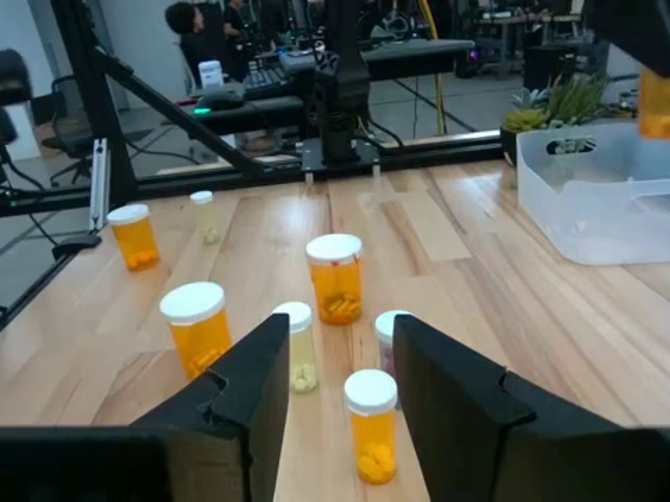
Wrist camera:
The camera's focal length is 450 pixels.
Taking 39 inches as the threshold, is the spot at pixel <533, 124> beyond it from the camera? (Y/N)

N.

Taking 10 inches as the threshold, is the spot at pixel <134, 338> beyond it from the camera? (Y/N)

Y.

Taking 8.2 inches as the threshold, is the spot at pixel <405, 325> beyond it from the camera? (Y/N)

N.

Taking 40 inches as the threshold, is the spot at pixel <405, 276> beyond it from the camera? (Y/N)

N.

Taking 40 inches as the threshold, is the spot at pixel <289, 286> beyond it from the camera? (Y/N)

N.

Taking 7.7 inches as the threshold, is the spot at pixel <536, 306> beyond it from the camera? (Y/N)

Y.

